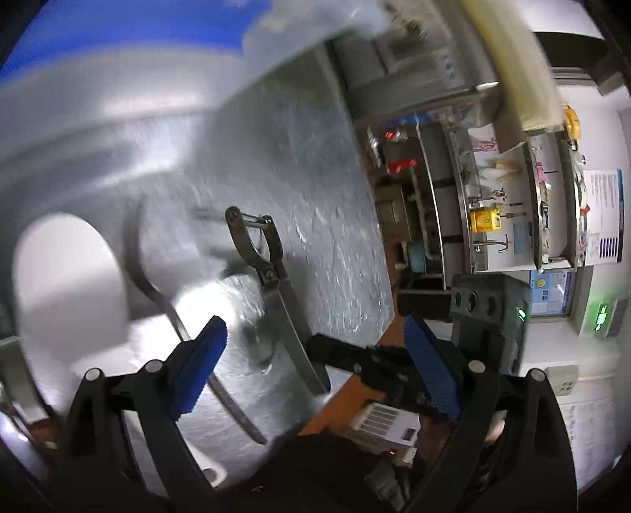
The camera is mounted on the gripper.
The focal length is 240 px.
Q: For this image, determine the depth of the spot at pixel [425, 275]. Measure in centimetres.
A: 217 centimetres
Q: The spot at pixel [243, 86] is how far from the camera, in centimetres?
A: 19 centimetres
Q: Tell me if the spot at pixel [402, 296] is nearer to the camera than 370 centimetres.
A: yes
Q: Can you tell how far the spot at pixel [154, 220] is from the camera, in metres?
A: 0.14 metres
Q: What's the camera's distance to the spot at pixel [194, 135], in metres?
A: 0.16 metres
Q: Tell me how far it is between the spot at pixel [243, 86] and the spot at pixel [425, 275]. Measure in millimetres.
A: 2323 millimetres
